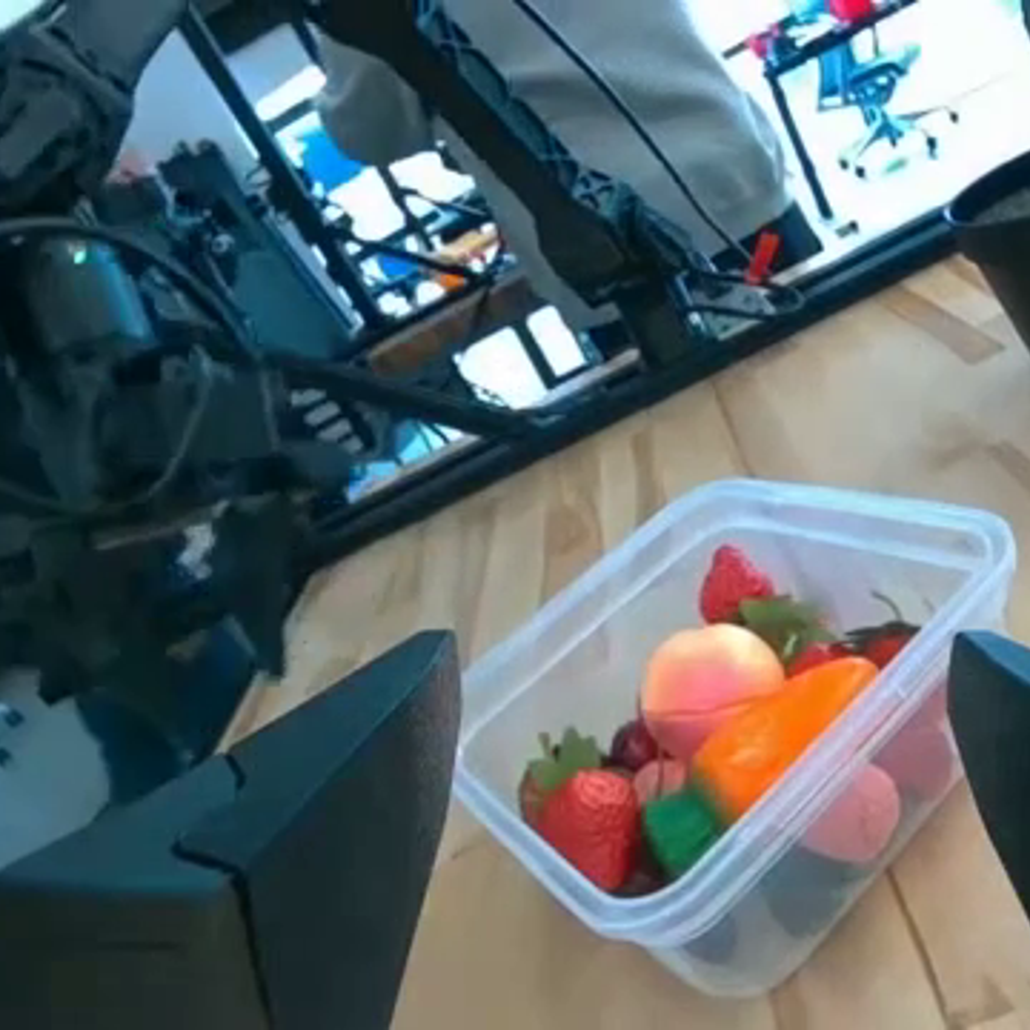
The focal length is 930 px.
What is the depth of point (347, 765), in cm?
7.1
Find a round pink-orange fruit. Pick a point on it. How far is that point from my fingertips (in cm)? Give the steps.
Where the fingertips would meet: at (735, 675), depth ≈ 10.9 cm
Round pink-orange fruit: at (713, 679), depth ≈ 31.5 cm
Ahead = object depth − fingertip depth = 31.5 − 10.9 = 20.6 cm
Right of the fingertips ≈ 1.3 cm
Down from the fingertips ≈ 3.6 cm
Total distance = √(ahead² + right² + down²) = √(20.6² + 1.3² + 3.6²) = 21.0 cm
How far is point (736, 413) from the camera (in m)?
0.657
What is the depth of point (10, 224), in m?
0.345
